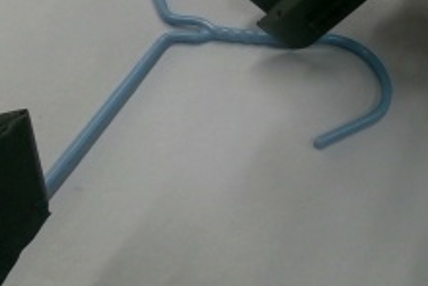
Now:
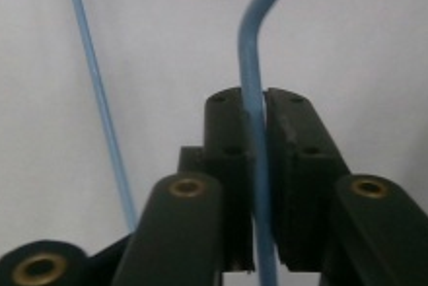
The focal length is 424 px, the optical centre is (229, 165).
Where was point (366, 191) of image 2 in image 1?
on the gripper
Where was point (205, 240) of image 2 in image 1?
on the gripper
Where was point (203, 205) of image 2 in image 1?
on the gripper
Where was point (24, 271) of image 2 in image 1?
on the gripper
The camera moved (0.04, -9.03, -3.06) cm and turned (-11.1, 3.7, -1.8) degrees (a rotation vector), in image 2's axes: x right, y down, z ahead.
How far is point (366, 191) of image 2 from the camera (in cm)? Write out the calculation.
Match in image 1: it moves with the camera, so can't triangulate
Depth by eye ≈ 7.2 cm
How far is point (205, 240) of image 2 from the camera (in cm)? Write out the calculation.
Match in image 1: it moves with the camera, so can't triangulate
Depth by eye ≈ 6.0 cm
